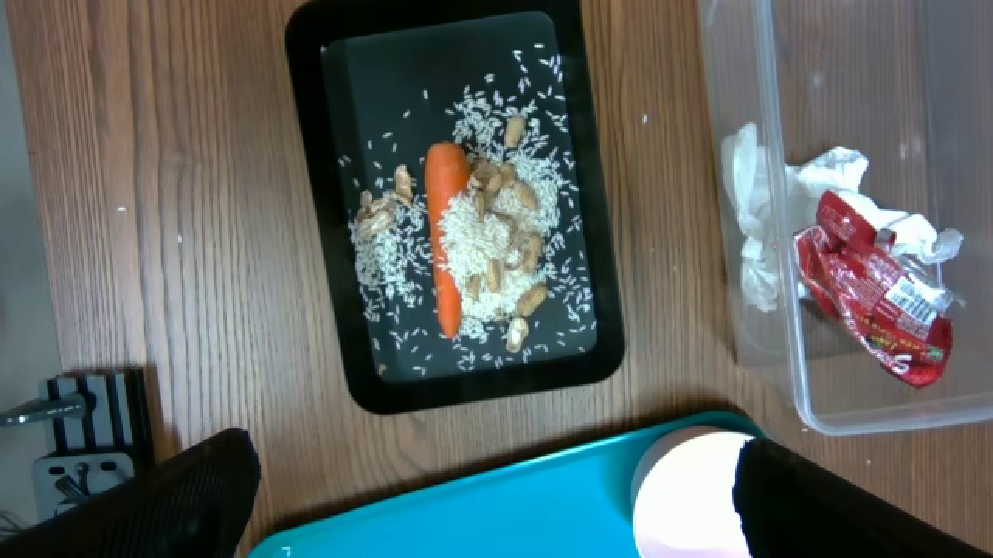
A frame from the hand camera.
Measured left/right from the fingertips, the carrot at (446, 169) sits 34 mm left.
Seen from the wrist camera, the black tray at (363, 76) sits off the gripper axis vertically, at 46 mm up.
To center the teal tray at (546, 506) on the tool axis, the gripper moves 37 mm right and 249 mm down.
